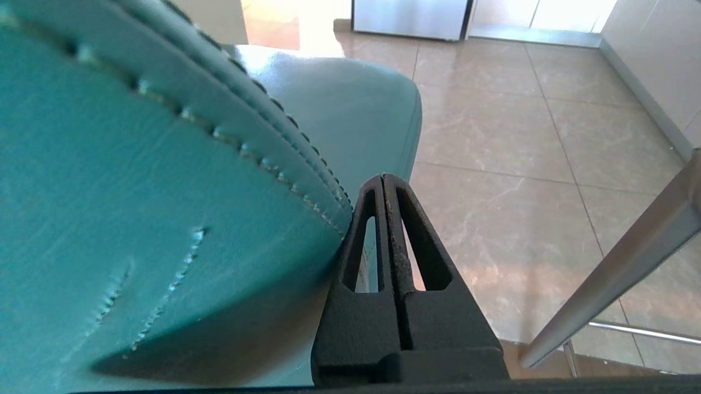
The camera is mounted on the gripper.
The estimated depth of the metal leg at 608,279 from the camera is 0.506 metres.
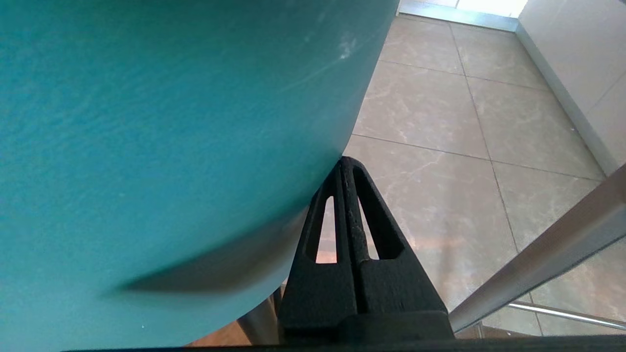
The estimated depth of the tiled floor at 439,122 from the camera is 1.262 metres.
